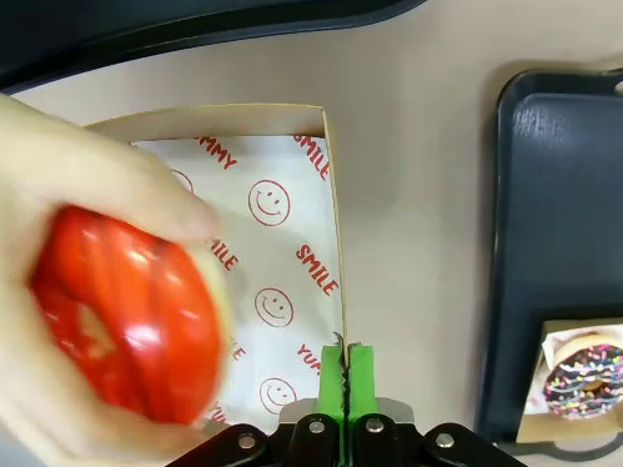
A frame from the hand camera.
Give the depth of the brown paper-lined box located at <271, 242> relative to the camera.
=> 169 mm.
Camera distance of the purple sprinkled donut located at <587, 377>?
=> 338 mm.
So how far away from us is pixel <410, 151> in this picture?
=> 332 mm.
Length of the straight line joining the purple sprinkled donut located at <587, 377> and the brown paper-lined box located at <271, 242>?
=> 334 mm.
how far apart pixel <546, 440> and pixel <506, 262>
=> 207 mm.
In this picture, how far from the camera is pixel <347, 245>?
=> 372 mm.
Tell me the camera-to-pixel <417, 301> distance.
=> 384 mm.
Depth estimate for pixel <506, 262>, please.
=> 349 mm.
